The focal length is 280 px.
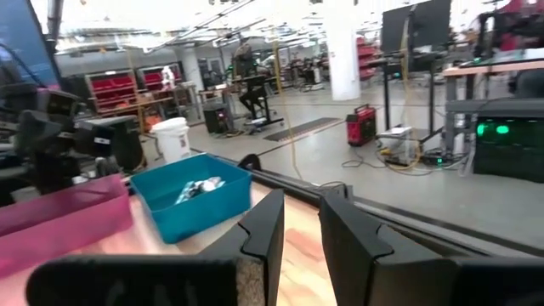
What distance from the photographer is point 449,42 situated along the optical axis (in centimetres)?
244.3

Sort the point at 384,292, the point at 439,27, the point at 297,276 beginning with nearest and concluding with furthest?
the point at 384,292 → the point at 297,276 → the point at 439,27

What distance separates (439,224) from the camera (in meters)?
1.738

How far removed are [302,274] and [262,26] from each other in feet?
18.062

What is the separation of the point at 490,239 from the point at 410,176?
3.065 ft

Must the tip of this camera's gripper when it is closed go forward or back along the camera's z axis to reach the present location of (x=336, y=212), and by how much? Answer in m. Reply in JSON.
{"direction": "back", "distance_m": 0.028}

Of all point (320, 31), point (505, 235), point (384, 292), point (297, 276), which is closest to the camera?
point (384, 292)

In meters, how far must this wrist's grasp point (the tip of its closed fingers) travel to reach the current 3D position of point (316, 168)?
2.809

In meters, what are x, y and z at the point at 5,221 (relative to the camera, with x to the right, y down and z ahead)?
(-0.533, 0.133, 0.544)

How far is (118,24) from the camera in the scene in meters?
4.413

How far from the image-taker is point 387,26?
2660 mm

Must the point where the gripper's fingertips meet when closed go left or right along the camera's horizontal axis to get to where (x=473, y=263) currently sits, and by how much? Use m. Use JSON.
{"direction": "right", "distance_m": 0.017}

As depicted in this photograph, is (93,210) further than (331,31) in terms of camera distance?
No

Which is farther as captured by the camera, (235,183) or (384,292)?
(235,183)

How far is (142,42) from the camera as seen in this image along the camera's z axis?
4.603 metres

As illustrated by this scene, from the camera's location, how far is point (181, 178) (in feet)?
2.250

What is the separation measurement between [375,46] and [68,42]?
200.26 inches

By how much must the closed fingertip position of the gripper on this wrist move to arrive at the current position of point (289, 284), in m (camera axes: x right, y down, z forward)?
(0.007, 0.131, 0.208)

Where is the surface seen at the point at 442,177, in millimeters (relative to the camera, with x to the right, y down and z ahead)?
(1447, 195, 2354)

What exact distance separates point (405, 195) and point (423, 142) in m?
0.918

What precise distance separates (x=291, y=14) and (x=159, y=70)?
2.695 metres

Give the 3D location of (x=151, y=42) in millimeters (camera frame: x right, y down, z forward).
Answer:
(-2074, -1907, 4649)

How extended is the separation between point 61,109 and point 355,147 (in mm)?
3160

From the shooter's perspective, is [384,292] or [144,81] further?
[144,81]

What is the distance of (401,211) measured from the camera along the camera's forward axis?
194.9 cm

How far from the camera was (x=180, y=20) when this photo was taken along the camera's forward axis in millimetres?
4708

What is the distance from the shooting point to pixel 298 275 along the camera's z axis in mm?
328
